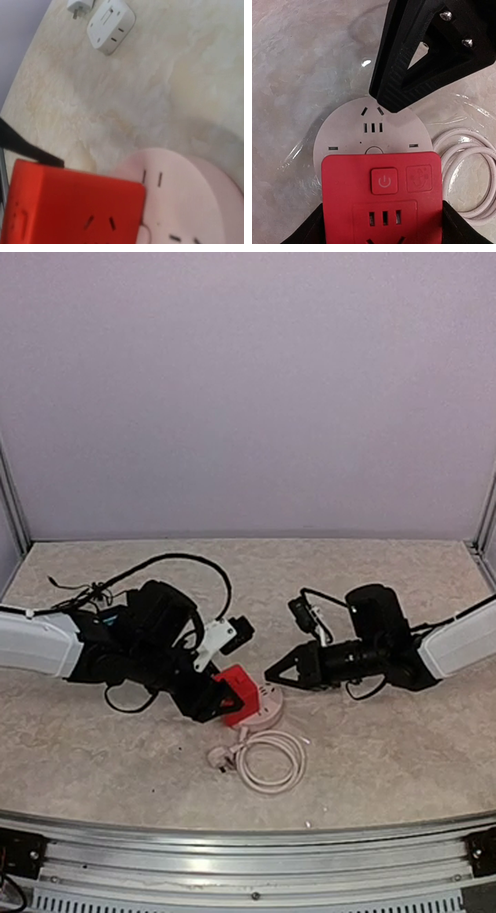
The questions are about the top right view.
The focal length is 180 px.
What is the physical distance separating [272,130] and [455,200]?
0.21 metres

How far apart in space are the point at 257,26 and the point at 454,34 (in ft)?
0.96

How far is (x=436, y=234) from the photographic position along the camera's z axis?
2.93 inches

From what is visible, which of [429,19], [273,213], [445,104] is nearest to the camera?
[429,19]

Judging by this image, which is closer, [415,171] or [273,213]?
[415,171]

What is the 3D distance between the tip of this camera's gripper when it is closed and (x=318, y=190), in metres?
0.09

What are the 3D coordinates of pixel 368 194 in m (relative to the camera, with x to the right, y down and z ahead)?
(-0.003, 0.033, 0.078)

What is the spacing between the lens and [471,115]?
7.58 inches

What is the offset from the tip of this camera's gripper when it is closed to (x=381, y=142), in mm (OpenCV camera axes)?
(2, -34, 50)

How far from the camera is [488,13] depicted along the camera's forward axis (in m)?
0.07

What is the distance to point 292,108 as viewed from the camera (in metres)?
0.18

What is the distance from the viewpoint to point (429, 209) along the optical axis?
3.04 inches

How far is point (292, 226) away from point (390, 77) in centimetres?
16.7

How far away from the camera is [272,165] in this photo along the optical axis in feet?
0.54

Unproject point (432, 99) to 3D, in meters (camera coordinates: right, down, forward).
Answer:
(0.066, -0.026, 0.196)

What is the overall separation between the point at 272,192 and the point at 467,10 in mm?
218

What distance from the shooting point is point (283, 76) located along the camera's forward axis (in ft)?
0.64

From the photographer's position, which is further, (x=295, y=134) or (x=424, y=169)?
(x=295, y=134)

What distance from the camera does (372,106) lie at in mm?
153

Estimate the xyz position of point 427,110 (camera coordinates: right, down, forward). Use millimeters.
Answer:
(58, -13, 191)

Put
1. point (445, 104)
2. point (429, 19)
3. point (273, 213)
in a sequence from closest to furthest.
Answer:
point (429, 19), point (273, 213), point (445, 104)

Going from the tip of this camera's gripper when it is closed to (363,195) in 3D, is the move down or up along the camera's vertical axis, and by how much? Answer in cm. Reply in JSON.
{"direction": "up", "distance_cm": 1.7}

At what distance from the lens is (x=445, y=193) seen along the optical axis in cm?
16.5

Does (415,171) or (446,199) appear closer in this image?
(415,171)

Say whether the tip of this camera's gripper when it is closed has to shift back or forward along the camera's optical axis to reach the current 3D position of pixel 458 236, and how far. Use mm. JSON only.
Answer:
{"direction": "back", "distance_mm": 35}

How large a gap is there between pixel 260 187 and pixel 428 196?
0.558 ft

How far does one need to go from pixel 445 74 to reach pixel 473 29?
31 millimetres
